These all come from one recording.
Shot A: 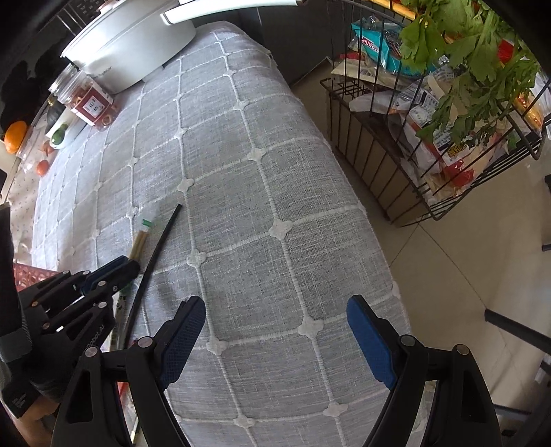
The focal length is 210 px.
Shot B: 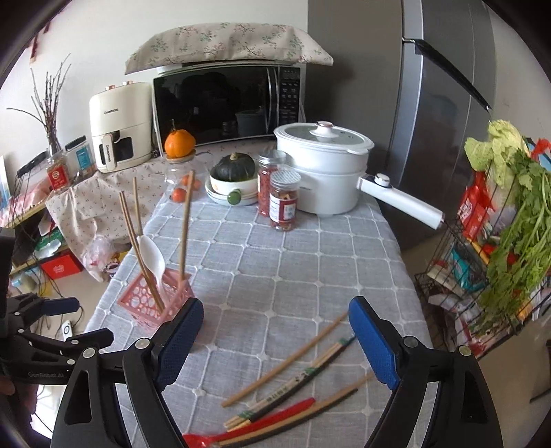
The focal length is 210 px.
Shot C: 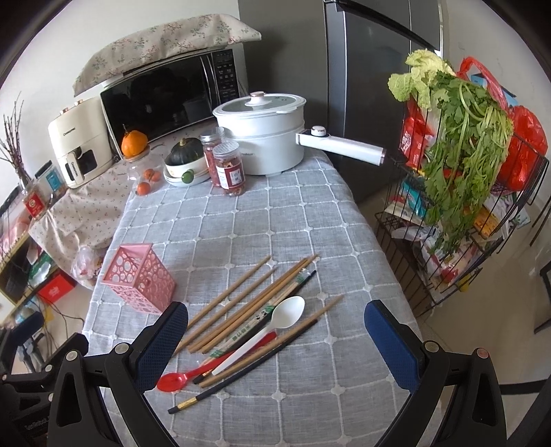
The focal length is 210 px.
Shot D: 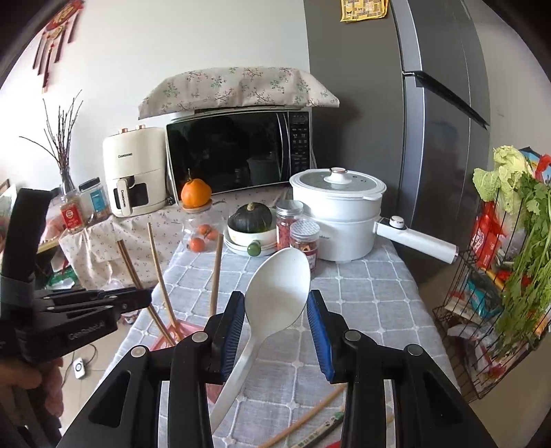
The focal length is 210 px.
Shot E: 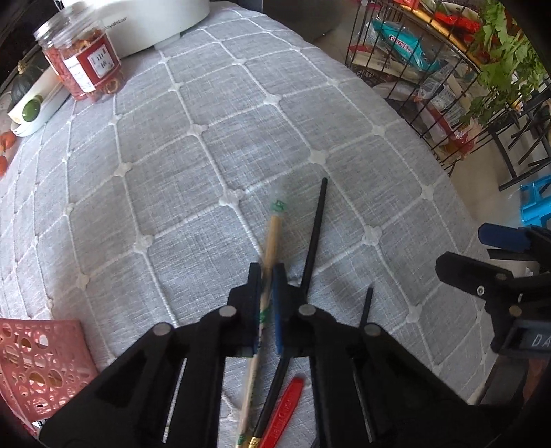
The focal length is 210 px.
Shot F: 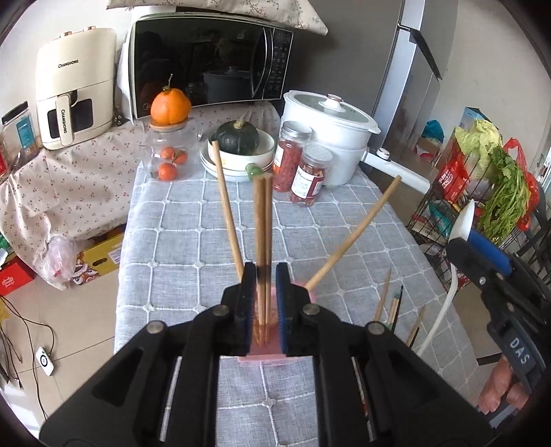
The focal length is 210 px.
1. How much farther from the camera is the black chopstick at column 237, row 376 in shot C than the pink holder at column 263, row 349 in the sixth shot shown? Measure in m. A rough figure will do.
0.08 metres
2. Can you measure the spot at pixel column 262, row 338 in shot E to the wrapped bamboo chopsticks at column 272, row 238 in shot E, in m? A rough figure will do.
0.07 metres
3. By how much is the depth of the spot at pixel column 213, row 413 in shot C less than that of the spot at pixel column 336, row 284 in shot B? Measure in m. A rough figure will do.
0.16 metres
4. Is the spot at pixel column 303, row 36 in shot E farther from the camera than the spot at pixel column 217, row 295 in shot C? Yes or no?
yes
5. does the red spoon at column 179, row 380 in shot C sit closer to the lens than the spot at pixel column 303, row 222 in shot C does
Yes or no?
yes
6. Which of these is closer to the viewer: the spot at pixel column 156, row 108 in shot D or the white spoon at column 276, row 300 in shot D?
the white spoon at column 276, row 300 in shot D
